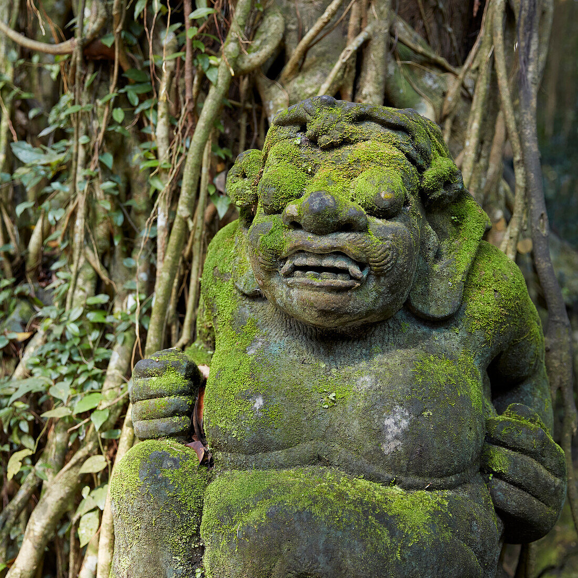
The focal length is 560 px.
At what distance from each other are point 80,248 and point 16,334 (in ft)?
1.88

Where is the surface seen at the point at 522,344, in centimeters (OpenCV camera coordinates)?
(75, 18, 181)

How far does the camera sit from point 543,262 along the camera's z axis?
100 inches

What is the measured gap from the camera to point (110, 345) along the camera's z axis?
2791 mm

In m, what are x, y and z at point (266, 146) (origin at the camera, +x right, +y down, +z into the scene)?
(-0.07, -0.43, 1.72)

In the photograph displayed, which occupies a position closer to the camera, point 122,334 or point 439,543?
point 439,543

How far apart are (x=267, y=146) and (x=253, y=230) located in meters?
0.31

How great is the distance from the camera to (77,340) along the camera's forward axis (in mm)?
2721

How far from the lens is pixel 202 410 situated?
5.80ft

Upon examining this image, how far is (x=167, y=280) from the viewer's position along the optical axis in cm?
238

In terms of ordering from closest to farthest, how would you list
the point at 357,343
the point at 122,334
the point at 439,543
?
the point at 439,543 < the point at 357,343 < the point at 122,334

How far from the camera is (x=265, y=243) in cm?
150

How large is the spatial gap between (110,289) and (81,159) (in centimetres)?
68

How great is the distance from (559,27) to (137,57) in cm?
649

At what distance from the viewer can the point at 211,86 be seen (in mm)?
2586

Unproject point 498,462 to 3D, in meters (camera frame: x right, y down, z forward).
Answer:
(0.59, 0.48, 1.58)

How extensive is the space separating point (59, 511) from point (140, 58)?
2.22m

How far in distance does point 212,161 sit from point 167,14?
0.81 m

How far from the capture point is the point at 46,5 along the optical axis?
307 cm

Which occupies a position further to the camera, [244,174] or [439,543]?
[244,174]

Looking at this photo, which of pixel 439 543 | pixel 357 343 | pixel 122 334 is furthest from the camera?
pixel 122 334

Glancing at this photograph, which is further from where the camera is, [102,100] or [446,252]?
[102,100]

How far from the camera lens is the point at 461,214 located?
177 cm
